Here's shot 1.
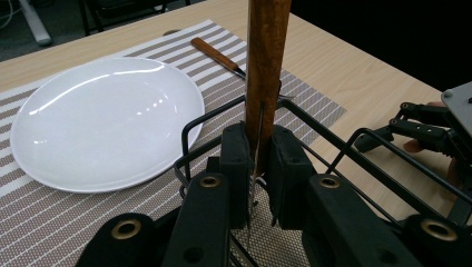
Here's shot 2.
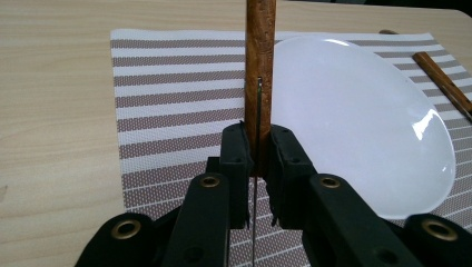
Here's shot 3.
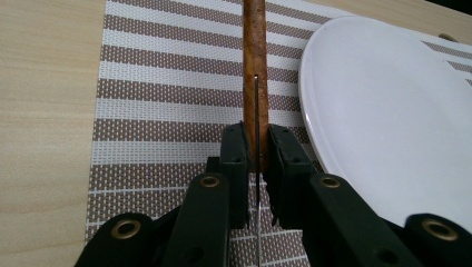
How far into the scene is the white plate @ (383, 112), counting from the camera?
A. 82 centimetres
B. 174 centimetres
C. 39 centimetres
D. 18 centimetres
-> D. 18 centimetres
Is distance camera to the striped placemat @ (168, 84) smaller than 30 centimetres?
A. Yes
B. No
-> A. Yes
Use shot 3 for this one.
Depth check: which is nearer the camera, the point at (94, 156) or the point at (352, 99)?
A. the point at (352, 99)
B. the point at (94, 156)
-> B. the point at (94, 156)
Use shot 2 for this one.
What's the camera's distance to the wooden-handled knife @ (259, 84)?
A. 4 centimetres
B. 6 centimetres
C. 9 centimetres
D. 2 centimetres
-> C. 9 centimetres
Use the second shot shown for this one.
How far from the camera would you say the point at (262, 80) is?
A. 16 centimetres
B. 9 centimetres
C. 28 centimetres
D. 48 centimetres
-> B. 9 centimetres
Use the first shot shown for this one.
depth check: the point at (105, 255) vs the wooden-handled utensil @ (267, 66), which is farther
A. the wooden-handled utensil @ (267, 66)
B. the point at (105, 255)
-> A. the wooden-handled utensil @ (267, 66)
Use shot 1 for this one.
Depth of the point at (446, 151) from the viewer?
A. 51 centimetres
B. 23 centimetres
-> B. 23 centimetres
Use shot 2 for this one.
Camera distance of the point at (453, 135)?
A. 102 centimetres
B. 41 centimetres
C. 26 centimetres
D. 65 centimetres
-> C. 26 centimetres
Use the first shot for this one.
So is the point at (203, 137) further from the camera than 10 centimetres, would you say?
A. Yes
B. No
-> A. Yes
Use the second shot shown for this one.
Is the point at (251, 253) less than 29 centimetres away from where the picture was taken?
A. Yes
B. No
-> A. Yes
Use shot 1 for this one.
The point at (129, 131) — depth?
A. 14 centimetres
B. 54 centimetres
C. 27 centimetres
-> C. 27 centimetres
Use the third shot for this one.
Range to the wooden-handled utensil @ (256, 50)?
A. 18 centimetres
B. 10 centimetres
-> B. 10 centimetres
